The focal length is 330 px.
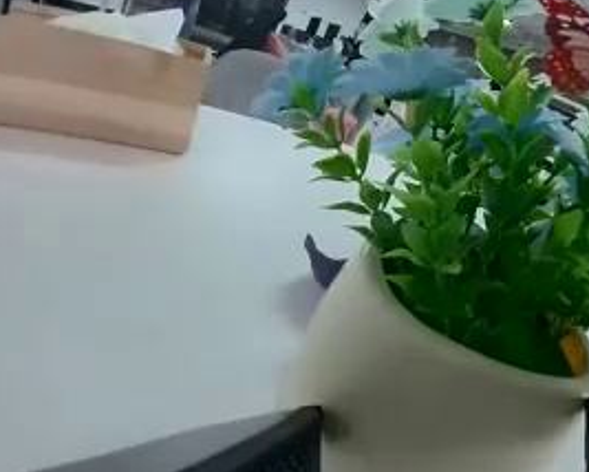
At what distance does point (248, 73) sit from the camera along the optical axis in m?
1.089

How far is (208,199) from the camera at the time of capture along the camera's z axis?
0.270 m

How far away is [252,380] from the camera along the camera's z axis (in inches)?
5.76

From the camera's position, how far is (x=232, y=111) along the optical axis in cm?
110.4

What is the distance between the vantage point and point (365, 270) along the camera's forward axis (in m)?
0.110

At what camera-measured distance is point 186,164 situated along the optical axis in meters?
0.306

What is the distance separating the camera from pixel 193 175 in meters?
0.294

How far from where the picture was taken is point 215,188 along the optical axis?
288mm

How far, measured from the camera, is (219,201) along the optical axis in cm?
27.3
